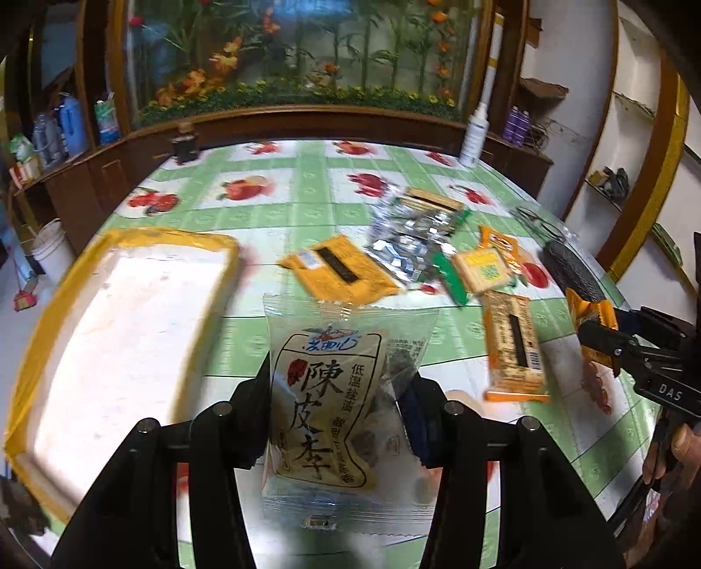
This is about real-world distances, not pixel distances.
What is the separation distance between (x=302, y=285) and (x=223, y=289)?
0.078 meters

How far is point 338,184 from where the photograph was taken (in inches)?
16.48

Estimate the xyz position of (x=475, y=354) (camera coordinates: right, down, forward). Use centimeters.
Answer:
(12.5, 6.1, 21.6)

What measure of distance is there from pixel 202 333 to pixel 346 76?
131.7 cm

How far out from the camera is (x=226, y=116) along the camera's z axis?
960 mm

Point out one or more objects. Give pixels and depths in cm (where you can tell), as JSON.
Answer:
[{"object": "yellow packet", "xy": [337, 272], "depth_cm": 24.9}, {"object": "dark jar", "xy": [186, 142], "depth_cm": 45.9}, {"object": "clear plum snack packet", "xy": [332, 394]}]

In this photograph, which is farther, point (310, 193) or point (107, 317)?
point (310, 193)

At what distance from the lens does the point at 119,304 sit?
0.218 metres

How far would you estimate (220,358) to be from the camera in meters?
0.199

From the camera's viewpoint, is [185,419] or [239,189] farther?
[239,189]

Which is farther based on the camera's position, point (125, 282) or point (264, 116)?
point (264, 116)

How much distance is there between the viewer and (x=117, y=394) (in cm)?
15.7

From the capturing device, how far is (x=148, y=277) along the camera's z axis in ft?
0.813

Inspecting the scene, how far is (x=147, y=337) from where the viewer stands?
201 millimetres

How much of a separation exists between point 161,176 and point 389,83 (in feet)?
3.816

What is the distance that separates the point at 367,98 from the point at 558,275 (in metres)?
1.185

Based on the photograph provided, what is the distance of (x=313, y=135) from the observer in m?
1.123

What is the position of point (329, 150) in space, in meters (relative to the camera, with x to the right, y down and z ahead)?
(-0.015, -0.295, 0.531)
